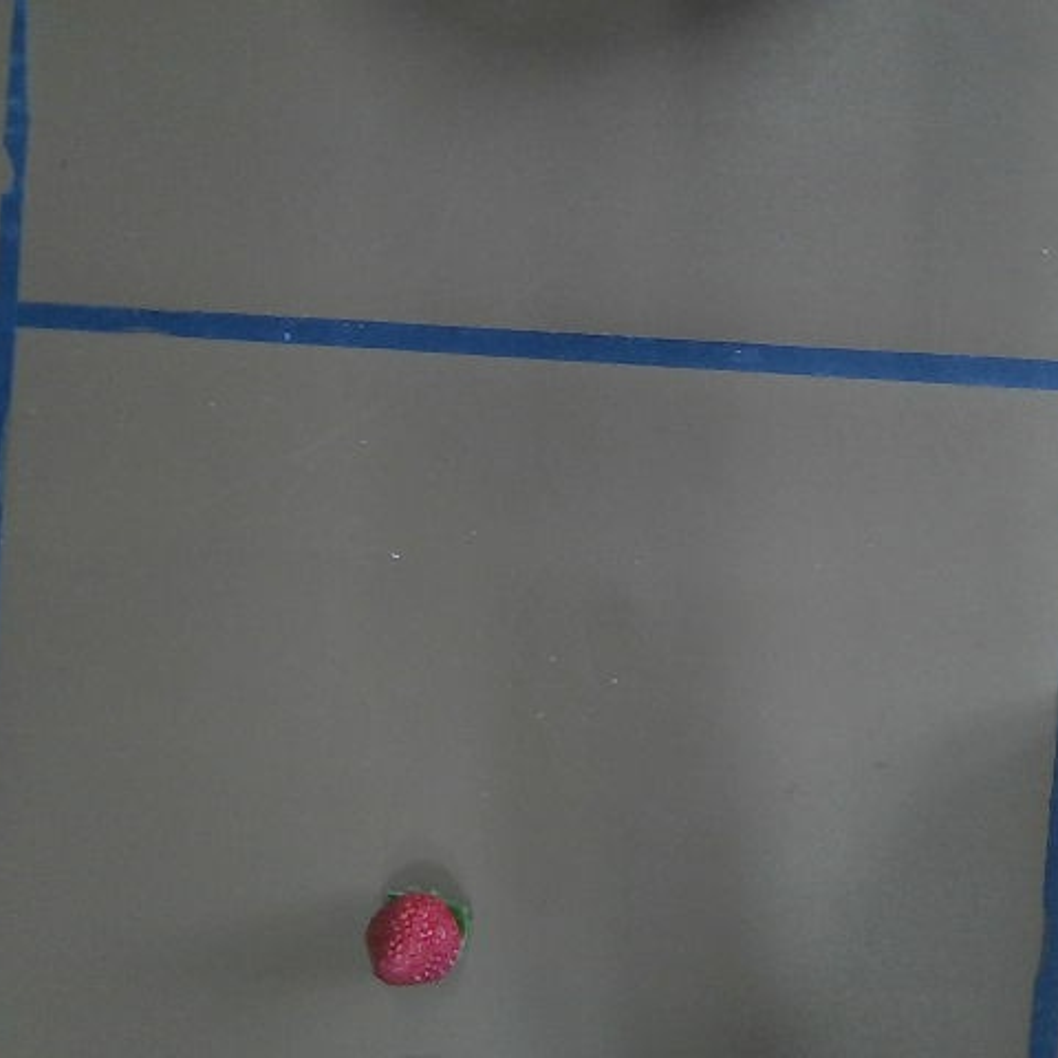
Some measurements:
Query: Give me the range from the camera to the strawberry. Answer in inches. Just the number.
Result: 13.6
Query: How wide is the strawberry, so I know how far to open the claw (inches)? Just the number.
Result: 1.3
